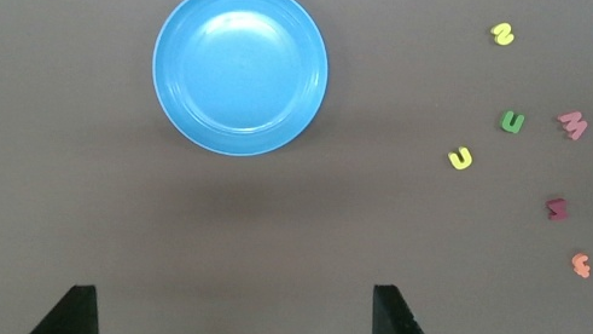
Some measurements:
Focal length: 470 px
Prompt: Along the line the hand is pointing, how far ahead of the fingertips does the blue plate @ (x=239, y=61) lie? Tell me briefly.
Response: Roughly 39.1 cm ahead of the tips.

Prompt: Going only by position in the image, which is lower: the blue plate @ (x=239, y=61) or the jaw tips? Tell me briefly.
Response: The jaw tips are lower in the image.

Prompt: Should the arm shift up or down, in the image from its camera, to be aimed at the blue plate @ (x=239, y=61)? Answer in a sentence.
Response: Shift up.

